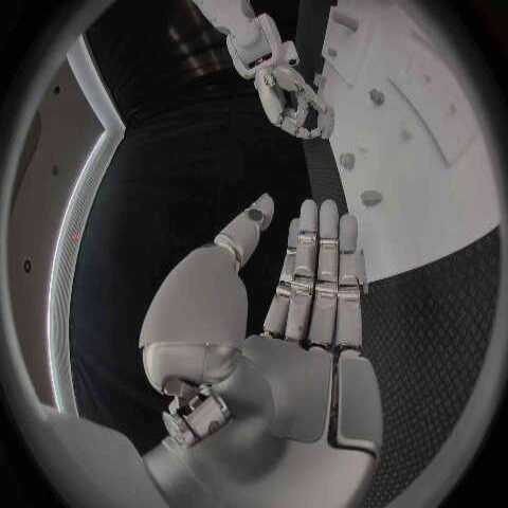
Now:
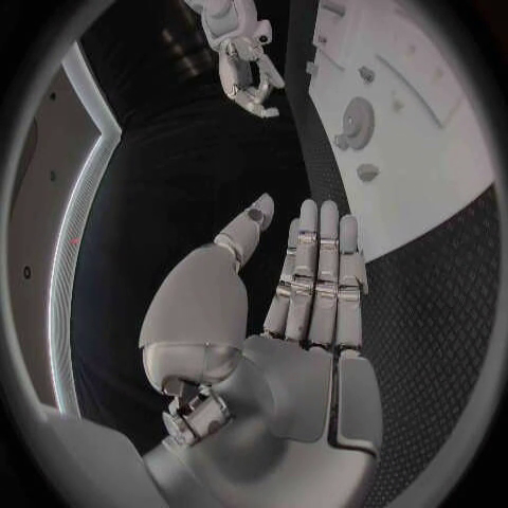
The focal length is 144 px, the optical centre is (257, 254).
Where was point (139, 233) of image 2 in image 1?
[140, 232]
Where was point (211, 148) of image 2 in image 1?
[214, 150]
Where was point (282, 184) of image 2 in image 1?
[284, 191]
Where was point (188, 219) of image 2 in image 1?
[190, 221]
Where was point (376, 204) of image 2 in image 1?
[377, 229]
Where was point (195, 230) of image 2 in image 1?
[196, 232]
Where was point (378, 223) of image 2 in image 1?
[378, 248]
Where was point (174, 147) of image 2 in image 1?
[177, 147]
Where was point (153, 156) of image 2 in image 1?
[157, 154]
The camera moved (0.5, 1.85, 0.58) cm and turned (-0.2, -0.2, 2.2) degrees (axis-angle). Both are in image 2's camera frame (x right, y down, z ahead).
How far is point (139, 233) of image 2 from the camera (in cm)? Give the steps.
In image 1: (140, 232)
Lens distortion: too large to triangulate
Estimated depth ~ 62.1 cm
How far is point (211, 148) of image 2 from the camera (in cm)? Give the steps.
In image 1: (214, 150)
Lens distortion: too large to triangulate
Estimated depth ~ 75.8 cm
